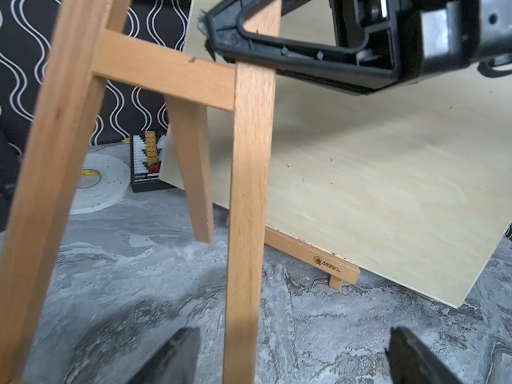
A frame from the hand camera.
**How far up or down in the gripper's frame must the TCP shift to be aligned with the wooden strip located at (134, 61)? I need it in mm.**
82 mm up

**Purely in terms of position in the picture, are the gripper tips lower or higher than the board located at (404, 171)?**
lower

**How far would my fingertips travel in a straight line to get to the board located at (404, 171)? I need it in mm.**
277 mm

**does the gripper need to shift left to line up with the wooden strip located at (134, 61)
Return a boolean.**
true

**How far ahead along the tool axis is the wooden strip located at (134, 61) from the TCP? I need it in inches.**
3.1 in

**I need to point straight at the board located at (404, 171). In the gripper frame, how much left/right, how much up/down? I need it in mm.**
131 mm right / 38 mm down

